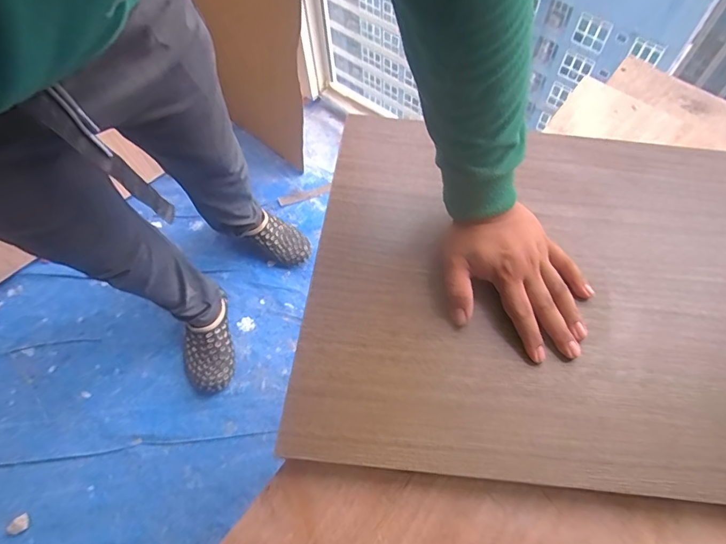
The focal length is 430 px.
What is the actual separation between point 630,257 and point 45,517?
1.18 metres

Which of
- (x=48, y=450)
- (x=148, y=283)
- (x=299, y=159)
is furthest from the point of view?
(x=299, y=159)

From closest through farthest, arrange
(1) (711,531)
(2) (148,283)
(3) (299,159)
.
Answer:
1. (1) (711,531)
2. (2) (148,283)
3. (3) (299,159)

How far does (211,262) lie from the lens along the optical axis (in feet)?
3.98

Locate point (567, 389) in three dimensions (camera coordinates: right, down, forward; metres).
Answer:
(0.183, 0.106, 0.361)

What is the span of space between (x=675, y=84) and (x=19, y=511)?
1.42m

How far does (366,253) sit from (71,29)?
27.1 centimetres

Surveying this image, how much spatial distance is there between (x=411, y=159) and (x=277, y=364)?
696mm

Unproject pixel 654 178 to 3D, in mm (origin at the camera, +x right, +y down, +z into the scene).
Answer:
(336, -108, 468)

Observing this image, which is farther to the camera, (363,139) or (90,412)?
(90,412)

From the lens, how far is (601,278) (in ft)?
1.36

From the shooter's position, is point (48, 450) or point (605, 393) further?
point (48, 450)

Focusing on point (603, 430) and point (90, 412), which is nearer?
point (603, 430)

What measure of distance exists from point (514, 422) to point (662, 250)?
0.25 metres

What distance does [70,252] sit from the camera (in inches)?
26.34

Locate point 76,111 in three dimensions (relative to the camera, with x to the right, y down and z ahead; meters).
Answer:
(-0.301, -0.168, 0.502)

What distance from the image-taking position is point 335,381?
1.253 feet

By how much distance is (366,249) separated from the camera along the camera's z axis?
44.6cm

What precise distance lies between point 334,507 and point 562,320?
0.26 meters

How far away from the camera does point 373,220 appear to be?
1.530ft

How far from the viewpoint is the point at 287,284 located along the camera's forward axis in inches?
45.14

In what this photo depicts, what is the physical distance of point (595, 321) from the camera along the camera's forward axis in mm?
394

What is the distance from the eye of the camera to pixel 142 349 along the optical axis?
1.08 metres
